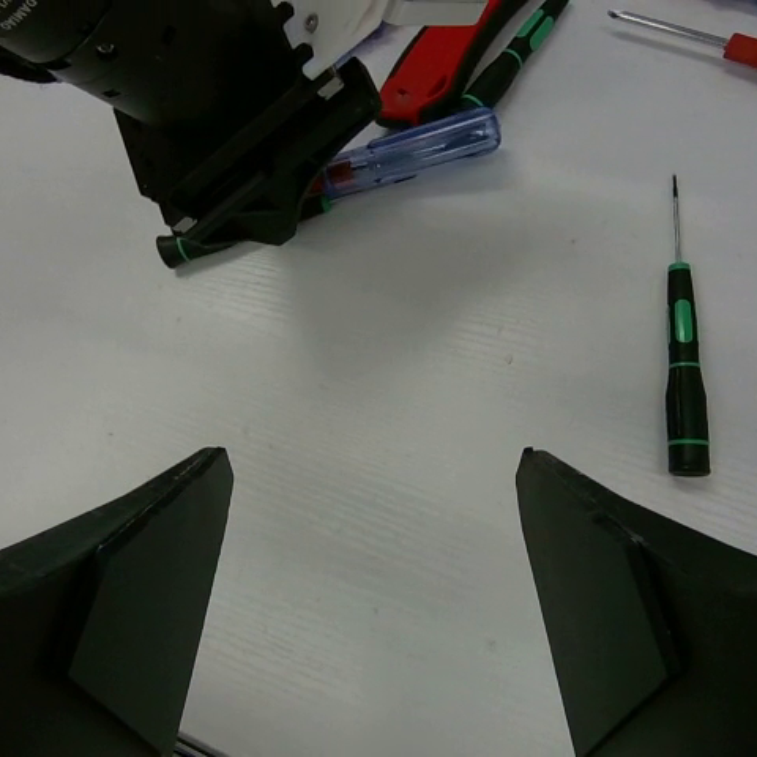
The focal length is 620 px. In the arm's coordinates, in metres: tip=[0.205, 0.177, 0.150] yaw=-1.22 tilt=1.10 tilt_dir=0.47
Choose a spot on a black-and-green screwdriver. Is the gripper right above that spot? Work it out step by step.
Black-and-green screwdriver: at (685, 390)
Going straight down, the gripper lands at: (446, 493)
Error right in the picture ≈ 0.106 m
Error up in the picture ≈ 0.042 m
Picture right, in the arm's axes = (cos(yaw), sin(yaw)) = (cos(-1.22), sin(-1.22)) = (0.344, -0.939)
Picture up, in the arm's axes = (-sin(yaw), cos(yaw)) = (0.939, 0.344)
Move = error right × picture right + error up × picture up = 0.106 × (0.344, -0.939) + 0.042 × (0.939, 0.344) = (0.076, -0.085) m
Goal = tip + move = (0.205, 0.177) + (0.076, -0.085) = (0.281, 0.092) m
Length of the move = √(0.076² + (-0.085)²) = 0.114 m
Lined up (within 0.02 m)? 0.114 ≥ 0.02, so no
